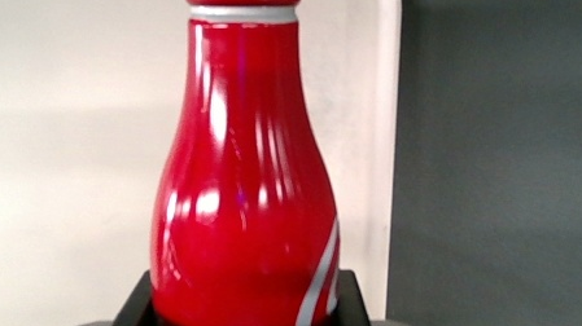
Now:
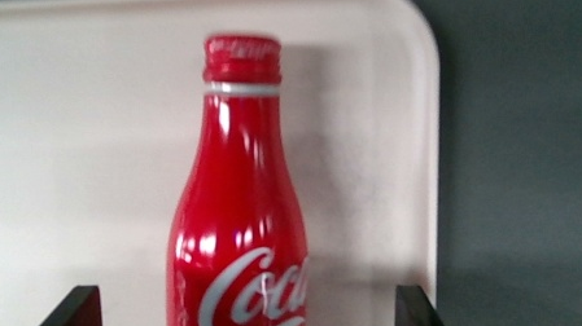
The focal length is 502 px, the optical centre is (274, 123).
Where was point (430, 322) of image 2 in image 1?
on the gripper
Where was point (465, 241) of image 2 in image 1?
[414, 175]
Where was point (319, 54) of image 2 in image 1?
hidden
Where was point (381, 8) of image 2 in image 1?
out of view
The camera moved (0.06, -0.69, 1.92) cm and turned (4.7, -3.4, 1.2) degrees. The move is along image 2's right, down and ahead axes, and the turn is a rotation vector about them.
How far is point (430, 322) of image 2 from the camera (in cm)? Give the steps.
Same point in image 1: it moves with the camera, so can't triangulate
Depth ≈ 11.5 cm
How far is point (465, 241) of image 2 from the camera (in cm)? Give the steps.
Same point in image 1: (414, 175)
Lens distortion: small
With the camera's turn undone = (414, 175) rotated by (-4.7, 3.4, -1.2) degrees = (450, 215)
Parallax in y = 215 − 241 = -26 px
Pixels from centre = 215 − 123 = 92 px
Depth = (focal length × move down − pixels from centre × move ahead) ÷ parallax = (502 × (-0.69) − 92 × 1.92) ÷ (-26) = (-346.38 − 176.64) ÷ (-26) = -523.02 ÷ (-26) = 20.1 cm
